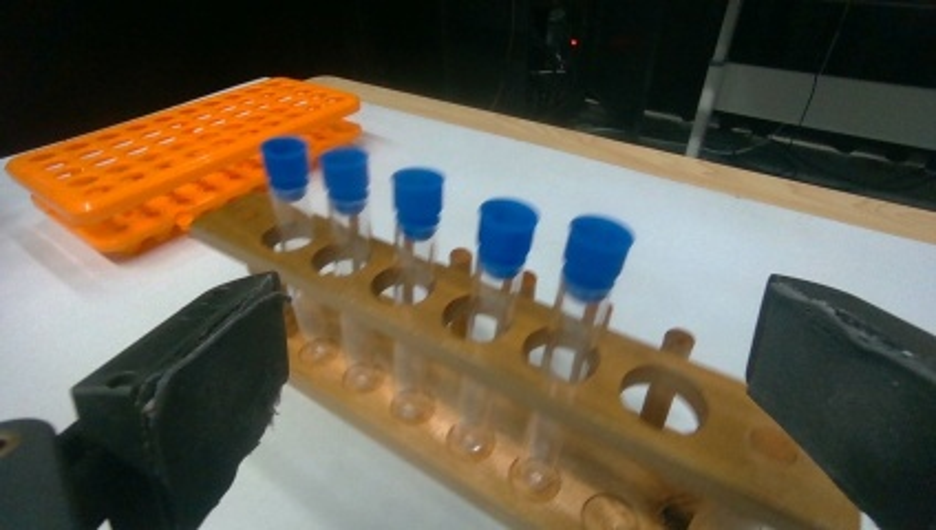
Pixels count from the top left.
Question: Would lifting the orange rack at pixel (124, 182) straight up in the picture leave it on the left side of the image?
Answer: yes

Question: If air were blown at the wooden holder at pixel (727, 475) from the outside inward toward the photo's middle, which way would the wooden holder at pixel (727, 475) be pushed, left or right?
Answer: left

